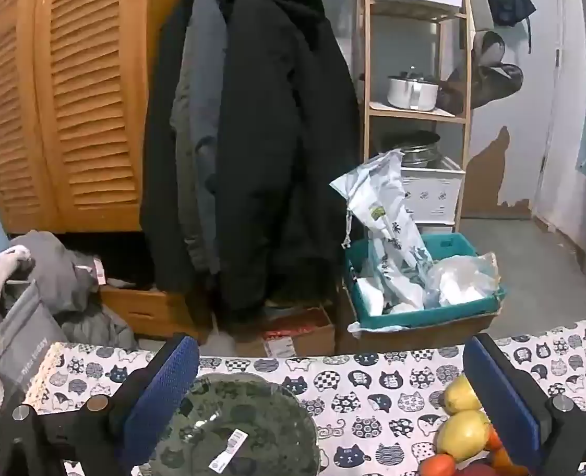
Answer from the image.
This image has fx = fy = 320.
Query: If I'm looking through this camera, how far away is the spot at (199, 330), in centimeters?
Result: I'd say 95.9 centimeters.
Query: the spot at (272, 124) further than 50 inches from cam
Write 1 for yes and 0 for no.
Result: 0
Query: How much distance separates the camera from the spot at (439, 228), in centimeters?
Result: 86.7 centimeters or so.
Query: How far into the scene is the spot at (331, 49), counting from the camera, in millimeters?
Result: Close to 819 millimeters.
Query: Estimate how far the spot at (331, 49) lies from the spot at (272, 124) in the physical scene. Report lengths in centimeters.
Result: My estimate is 43.4 centimeters.
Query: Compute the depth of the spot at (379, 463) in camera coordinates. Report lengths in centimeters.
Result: 32.6 centimeters, roughly.
